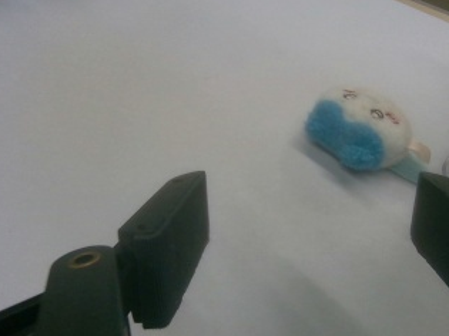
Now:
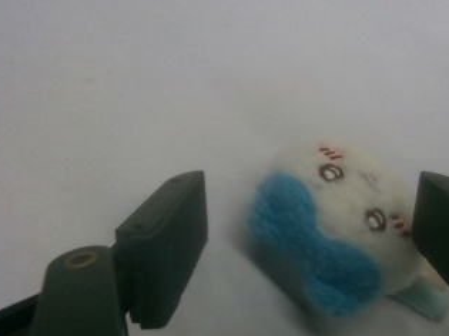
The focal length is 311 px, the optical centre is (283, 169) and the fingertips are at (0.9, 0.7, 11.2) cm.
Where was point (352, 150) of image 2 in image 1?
[361, 89]
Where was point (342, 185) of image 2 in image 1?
[356, 99]
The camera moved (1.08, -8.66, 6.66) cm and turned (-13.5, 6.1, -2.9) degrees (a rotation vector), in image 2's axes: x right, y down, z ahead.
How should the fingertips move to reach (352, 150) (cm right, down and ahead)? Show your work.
Match in image 1: (361, 89)
Lens distortion: small
Corrected for the turn = (361, 89) rotated by (13.5, -6.1, 2.9) degrees = (338, 11)
Disparity in y = 11 - 150 = -139 px
Pixels from centre = 11 - 169 = -158 px
Depth = (focal length * move down - pixels from centre * move ahead) / disparity = (311 * (-8.66) - (-158) * 6.66) / (-139) = (-2693.26 - (-1052.28)) / (-139) = -1640.98 / (-139) = 11.8 cm
Right of the camera = (x - centre x) * depth / focal length = (352 - 283) * 11.8 / 311 = 2.6 cm
Down from the camera = (y - centre y) * depth / focal length = (150 - 169) * 11.8 / 311 = -0.7 cm
Offset = (right, down, depth) - fingertips = (2.6, -0.7, 11.8) - (0.9, 0.7, 11.2) = (1.7, -1.4, 0.6) cm
Between the fingers? maybe
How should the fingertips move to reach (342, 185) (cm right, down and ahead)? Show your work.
Match in image 1: (356, 99)
Lens distortion: small
Corrected for the turn = (356, 99) rotated by (13.5, -6.1, 2.9) degrees = (332, 22)
Disparity in y = 22 - 185 = -163 px
Pixels from centre = 22 - 169 = -147 px
Depth = (focal length * move down - pixels from centre * move ahead) / disparity = (311 * (-8.66) - (-147) * 6.66) / (-163) = (-2693.26 - (-979.02)) / (-163) = -1714.24 / (-163) = 10.5 cm
Right of the camera = (x - centre x) * depth / focal length = (342 - 283) * 10.5 / 311 = 2.0 cm
Down from the camera = (y - centre y) * depth / focal length = (185 - 169) * 10.5 / 311 = 0.5 cm
Offset = (right, down, depth) - fingertips = (2.0, 0.5, 10.5) - (0.9, 0.7, 11.2) = (1.1, -0.2, -0.7) cm
Between the fingers? yes
